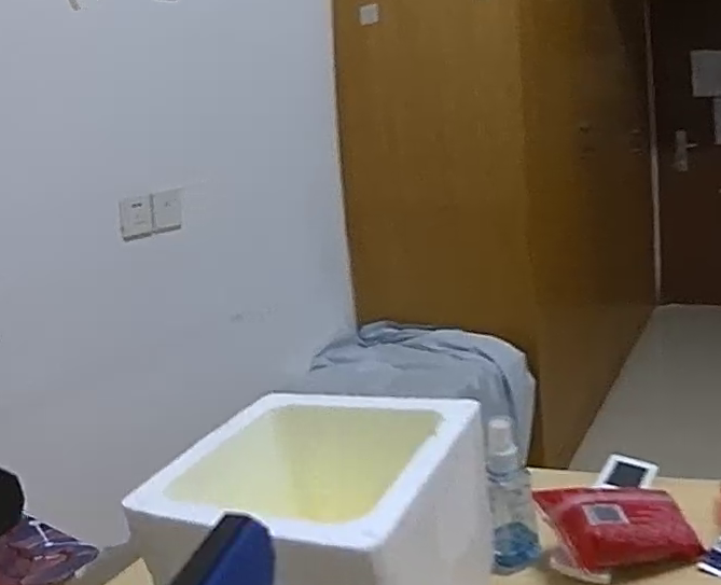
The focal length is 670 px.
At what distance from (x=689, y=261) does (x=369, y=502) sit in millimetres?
3910

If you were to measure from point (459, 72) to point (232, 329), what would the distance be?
90.9 centimetres

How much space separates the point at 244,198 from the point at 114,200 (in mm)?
411

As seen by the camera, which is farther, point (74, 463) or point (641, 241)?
point (641, 241)

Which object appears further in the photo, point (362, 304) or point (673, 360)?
point (673, 360)

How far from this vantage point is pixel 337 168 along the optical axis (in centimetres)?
200.2

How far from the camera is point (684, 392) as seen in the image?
254.0 cm

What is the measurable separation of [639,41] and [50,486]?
3.582 metres

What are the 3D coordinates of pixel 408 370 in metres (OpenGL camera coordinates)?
(0.126, -0.202, -1.724)

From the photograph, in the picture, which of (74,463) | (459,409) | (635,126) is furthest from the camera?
(635,126)

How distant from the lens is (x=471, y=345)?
1.790 meters

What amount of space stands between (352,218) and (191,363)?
749 mm

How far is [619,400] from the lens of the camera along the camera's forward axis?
259.6 cm

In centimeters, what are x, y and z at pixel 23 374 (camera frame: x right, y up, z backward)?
(-65.1, -13.8, -113.0)

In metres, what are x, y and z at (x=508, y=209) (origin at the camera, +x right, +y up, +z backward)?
(0.396, 0.227, -1.757)

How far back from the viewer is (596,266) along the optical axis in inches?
95.35

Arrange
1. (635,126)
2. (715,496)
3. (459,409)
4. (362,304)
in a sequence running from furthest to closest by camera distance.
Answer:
(635,126), (362,304), (715,496), (459,409)

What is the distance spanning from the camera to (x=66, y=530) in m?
1.177

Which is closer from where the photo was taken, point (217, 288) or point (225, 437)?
point (225, 437)

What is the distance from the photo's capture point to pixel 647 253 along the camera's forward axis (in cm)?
358.2

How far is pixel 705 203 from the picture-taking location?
366.4 cm

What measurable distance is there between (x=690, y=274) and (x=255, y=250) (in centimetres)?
314.0

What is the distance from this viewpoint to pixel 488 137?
1743mm
